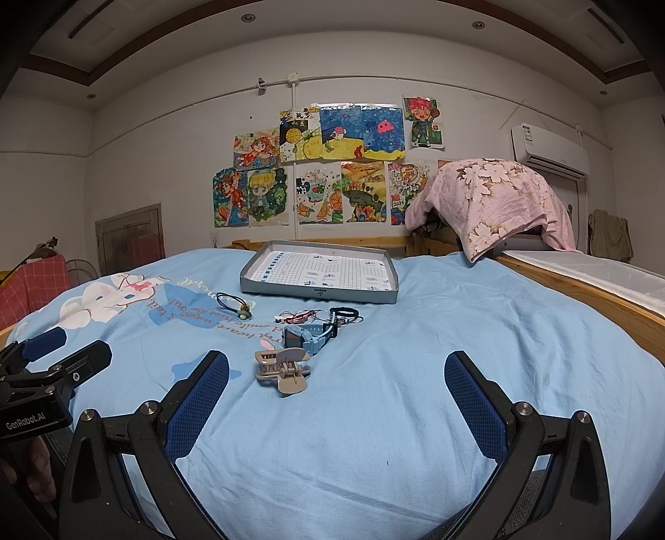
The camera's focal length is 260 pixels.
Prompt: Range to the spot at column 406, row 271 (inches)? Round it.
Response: 26 in, roughly.

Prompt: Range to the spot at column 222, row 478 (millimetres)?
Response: I'd estimate 139 mm.

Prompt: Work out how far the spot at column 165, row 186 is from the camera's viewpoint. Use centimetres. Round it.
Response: Somewhere near 145 cm.

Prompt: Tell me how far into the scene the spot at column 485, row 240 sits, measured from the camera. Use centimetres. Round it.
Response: Around 62 cm.

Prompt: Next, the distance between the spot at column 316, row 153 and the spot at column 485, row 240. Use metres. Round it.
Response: Roughly 1.13 m.

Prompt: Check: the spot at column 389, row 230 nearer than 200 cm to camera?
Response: yes

